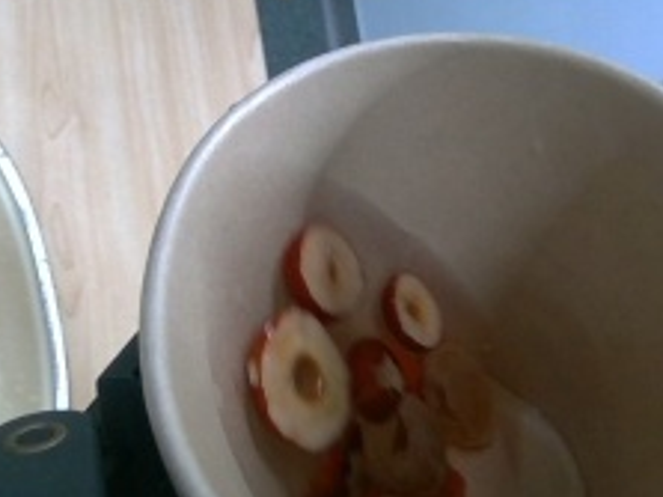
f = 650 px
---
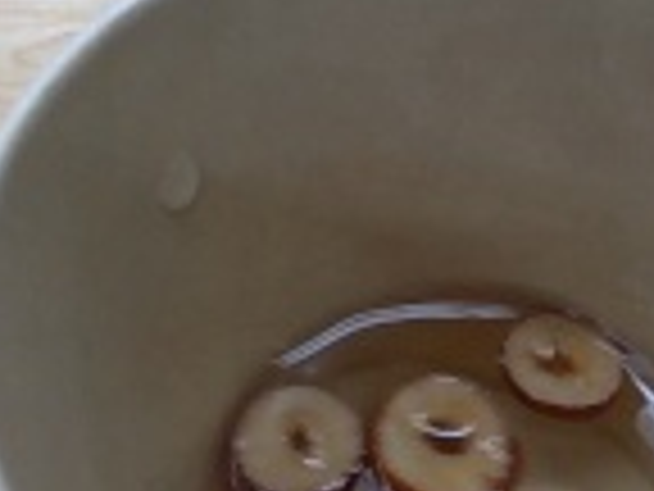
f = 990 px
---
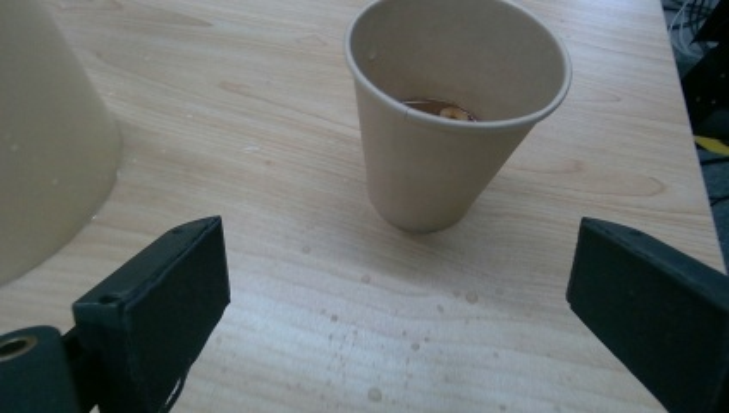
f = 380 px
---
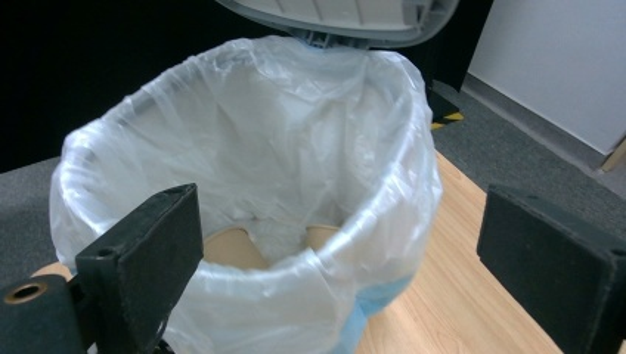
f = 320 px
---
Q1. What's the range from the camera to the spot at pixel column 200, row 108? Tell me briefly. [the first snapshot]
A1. Estimated at 0.462m.

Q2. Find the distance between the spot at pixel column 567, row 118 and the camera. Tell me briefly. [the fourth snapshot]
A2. About 1.296m from the camera.

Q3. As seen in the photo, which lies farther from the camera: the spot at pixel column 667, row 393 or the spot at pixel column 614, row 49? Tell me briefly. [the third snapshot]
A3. My answer is the spot at pixel column 614, row 49.

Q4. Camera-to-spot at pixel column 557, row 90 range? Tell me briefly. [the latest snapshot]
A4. Around 1.292m.

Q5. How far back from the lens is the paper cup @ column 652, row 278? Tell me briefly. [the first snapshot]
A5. Looks like 0.091m.

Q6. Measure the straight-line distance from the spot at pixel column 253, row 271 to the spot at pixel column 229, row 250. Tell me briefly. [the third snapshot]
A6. Approximately 0.016m.

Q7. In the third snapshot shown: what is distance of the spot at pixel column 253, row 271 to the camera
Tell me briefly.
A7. It's 0.168m away.

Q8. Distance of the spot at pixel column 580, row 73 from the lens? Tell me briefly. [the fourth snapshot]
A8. It's roughly 1.196m from the lens.

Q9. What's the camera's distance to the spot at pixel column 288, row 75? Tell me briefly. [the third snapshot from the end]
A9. It's roughly 0.096m from the lens.

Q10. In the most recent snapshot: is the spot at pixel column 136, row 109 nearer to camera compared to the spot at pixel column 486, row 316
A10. Yes.

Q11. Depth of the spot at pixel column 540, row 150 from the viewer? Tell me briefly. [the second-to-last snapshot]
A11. Depth: 0.208m.

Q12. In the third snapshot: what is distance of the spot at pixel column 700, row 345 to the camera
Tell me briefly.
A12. Estimated at 0.060m.

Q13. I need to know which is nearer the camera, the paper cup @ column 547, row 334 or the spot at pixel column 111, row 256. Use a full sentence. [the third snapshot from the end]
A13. It looks like the spot at pixel column 111, row 256 is nearer.

